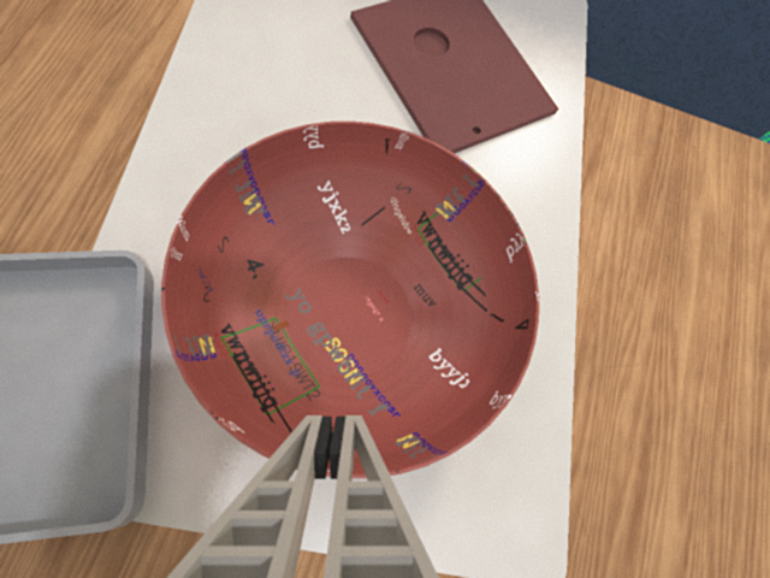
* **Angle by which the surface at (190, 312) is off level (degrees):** 61
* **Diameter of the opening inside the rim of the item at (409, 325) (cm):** 22.5
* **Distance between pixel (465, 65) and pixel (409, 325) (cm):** 25.4
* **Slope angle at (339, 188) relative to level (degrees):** 42
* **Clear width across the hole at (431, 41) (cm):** 3.4
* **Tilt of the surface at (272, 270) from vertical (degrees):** 60
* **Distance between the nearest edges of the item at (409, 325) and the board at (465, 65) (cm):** 6.7
